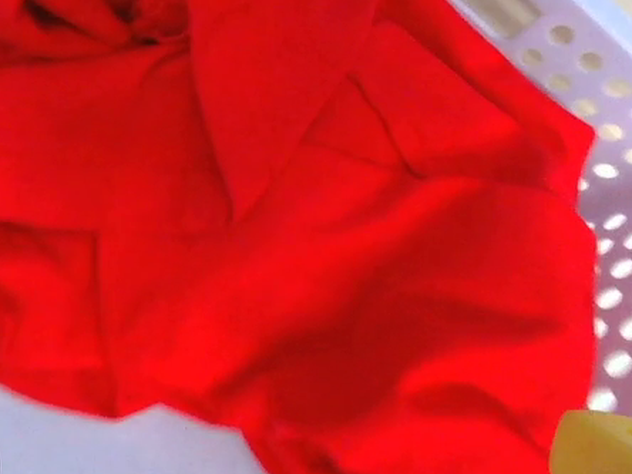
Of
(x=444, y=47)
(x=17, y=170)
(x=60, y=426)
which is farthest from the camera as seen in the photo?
(x=444, y=47)

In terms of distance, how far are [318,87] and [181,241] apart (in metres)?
0.06

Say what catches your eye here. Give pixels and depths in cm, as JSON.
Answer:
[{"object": "red t-shirt", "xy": [234, 246], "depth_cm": 16.6}]

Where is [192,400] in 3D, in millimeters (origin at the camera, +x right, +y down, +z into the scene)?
(-39, 52, 175)

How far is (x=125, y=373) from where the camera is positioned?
16.9 centimetres

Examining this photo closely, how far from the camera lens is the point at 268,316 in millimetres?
171

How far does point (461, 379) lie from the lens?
0.510 ft

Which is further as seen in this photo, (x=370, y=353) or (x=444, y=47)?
(x=444, y=47)

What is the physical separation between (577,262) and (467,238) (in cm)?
3.6

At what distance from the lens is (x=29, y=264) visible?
0.16 metres

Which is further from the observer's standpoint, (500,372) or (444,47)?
(444,47)

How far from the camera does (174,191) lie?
166 millimetres

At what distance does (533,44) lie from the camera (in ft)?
0.72

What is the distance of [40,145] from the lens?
156 millimetres

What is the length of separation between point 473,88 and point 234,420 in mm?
136

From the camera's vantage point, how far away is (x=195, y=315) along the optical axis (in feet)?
0.54

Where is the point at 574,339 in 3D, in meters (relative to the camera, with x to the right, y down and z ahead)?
(0.075, 0.030, 0.170)

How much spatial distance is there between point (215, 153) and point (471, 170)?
0.283 feet
